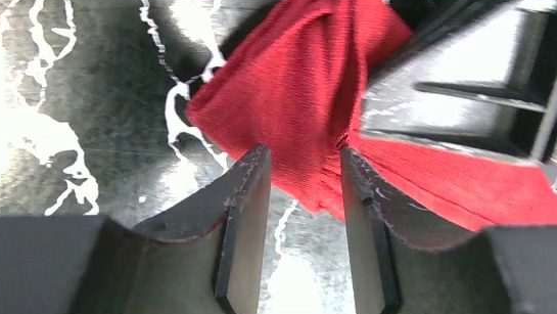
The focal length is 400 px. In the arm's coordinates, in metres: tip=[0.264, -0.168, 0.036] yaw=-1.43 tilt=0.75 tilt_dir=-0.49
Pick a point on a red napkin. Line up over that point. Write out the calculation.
Red napkin: at (287, 90)
Going straight down, the gripper lands at: (302, 151)
Offset right in the picture ≈ -0.004 m
Offset up in the picture ≈ 0.023 m
Picture right, in the arm's axes = (cos(yaw), sin(yaw)) = (cos(-1.43), sin(-1.43)) = (0.140, -0.990)
Picture up, in the arm's axes = (-sin(yaw), cos(yaw)) = (0.990, 0.140)
Move = offset right × picture right + offset up × picture up = -0.004 × (0.140, -0.990) + 0.023 × (0.990, 0.140) = (0.022, 0.007) m
Target = tip + move = (0.264, -0.168) + (0.022, 0.007) = (0.286, -0.161) m
Distance to move = √(0.022² + 0.007²) = 0.023 m
Lined up to begin with (within 0.02 m)? 0.023 ≥ 0.02, so no
